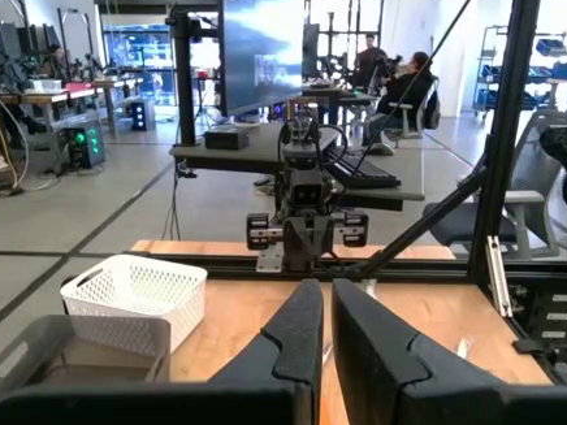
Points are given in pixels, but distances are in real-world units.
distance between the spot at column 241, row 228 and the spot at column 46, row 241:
1.37m.
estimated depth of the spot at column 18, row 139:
4.38m.
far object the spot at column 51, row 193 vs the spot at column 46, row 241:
The spot at column 51, row 193.
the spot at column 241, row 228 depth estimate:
3.16m.
